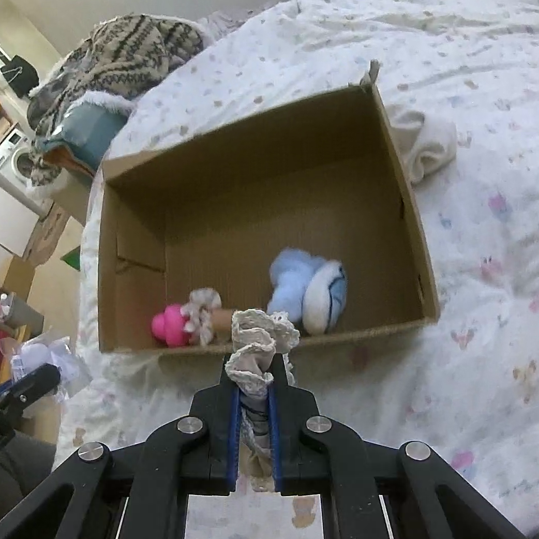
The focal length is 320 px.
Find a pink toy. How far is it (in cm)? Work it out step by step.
Position in the image: (171, 326)
Edges: (166, 307), (173, 347)
Apparent size = √((173 - 166)² + (347 - 307)²) = 41 px
True size ≈ 4.3 cm
Depth = focal length · true size / apparent size = 320 · 4.3 / 41 = 33.6 cm
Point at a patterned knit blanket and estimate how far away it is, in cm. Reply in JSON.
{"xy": [122, 60], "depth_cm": 67.9}
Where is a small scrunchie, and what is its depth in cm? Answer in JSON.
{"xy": [202, 311], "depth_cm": 31.8}
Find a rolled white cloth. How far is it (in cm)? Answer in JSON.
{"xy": [427, 143], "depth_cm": 26.5}
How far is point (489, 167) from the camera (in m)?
0.262
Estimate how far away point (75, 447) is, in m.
0.326
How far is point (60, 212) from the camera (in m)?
2.262
